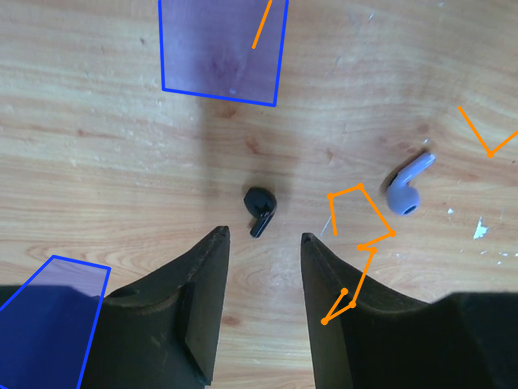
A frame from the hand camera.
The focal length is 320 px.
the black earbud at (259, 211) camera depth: 162 mm.
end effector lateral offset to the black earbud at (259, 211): Left 2 mm.
